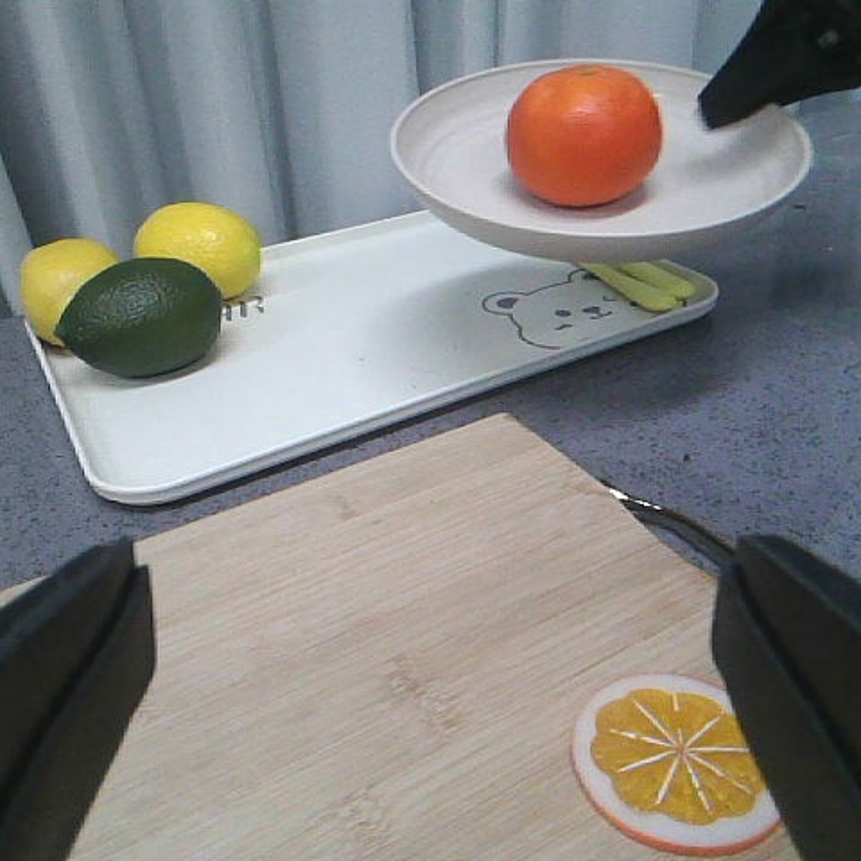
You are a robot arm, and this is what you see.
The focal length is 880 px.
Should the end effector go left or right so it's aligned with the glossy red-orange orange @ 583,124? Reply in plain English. Relative to the gripper, the glossy red-orange orange @ 583,124 is on the right.
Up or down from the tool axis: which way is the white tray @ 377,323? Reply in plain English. In the gripper's own frame, the vertical direction toward the white tray @ 377,323 is down.
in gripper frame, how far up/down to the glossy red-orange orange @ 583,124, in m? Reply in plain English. In the gripper's frame, the vertical correction needed to align with the glossy red-orange orange @ 583,124 is 0.046 m up.
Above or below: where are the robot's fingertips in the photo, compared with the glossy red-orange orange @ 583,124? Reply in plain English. In the photo, the robot's fingertips are below the glossy red-orange orange @ 583,124.
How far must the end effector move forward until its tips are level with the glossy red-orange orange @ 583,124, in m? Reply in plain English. For the fingertips to be even with the glossy red-orange orange @ 583,124, the arm must advance 0.303 m.
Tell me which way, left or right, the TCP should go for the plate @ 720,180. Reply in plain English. Relative to the gripper, the plate @ 720,180 is on the right.
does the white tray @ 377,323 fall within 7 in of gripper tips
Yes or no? no
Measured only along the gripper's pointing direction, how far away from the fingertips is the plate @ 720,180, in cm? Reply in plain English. The along-axis distance from the fingertips to the plate @ 720,180 works out to 34.7 cm.
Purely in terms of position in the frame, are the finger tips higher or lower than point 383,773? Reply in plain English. In the frame, the finger tips appear higher than point 383,773.
